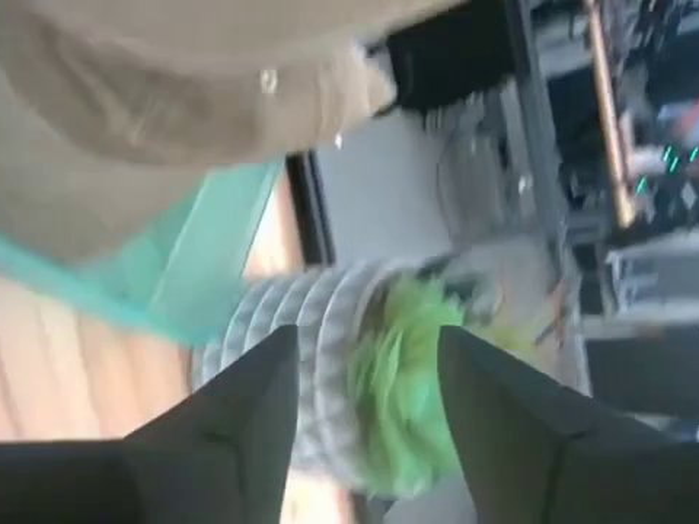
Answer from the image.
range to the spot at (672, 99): 2.4 meters.
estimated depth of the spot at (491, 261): 3.1 meters.
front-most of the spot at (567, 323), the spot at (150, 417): The spot at (150, 417).
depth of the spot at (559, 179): 2.5 meters.
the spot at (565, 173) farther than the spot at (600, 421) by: 2.5 meters.
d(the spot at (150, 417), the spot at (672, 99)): 2.9 meters.
